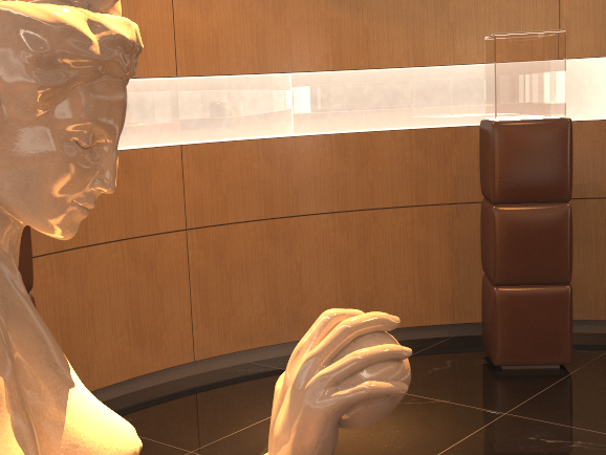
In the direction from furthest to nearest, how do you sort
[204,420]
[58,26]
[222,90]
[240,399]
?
[222,90] > [240,399] > [204,420] > [58,26]

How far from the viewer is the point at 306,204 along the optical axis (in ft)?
19.9

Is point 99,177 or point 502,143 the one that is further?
point 502,143

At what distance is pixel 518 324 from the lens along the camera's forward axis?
5617 millimetres

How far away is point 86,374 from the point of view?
17.0 feet

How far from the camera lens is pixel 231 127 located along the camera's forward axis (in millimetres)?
5765

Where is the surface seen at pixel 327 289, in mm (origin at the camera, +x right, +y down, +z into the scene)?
(161, 415, 6203)

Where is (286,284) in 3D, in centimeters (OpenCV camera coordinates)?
(-11, 37, 607)

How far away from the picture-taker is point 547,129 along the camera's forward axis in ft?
17.9

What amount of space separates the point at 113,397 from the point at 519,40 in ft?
10.3

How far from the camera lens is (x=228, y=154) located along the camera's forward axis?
5764mm

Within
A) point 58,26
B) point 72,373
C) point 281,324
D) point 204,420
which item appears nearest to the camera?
point 58,26

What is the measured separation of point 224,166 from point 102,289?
1120 millimetres

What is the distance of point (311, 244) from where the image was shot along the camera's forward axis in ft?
20.1

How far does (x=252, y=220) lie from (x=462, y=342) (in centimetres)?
169

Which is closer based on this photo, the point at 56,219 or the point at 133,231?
the point at 56,219

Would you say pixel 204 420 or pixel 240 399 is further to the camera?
pixel 240 399

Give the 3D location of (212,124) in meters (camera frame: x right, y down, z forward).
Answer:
(-0.56, -0.63, 5.69)

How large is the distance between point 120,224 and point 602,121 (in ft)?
10.6

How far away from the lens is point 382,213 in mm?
6262

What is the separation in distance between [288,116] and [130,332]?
5.60ft

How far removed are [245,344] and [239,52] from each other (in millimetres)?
1844

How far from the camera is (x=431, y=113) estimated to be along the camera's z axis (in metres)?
6.25
